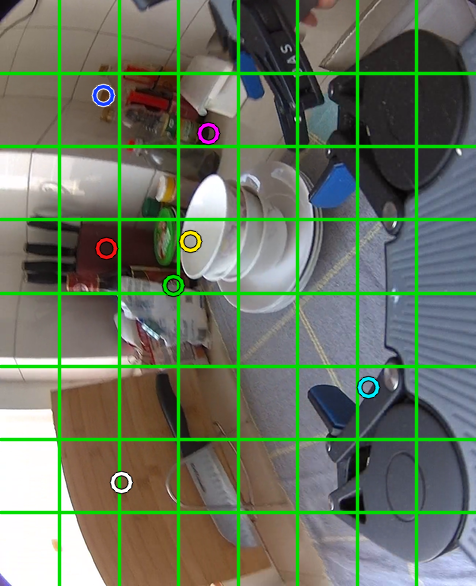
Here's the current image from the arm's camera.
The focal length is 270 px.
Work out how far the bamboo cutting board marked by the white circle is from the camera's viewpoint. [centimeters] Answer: Roughly 28.9 cm.
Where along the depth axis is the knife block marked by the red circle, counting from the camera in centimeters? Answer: Roughly 46.7 cm.
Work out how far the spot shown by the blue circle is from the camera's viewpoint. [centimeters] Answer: Roughly 42.4 cm.
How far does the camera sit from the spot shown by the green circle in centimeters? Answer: Roughly 47.1 cm.
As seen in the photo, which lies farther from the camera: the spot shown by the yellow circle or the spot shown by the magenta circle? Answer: The spot shown by the magenta circle.
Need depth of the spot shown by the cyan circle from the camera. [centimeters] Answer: Roughly 23.9 cm.
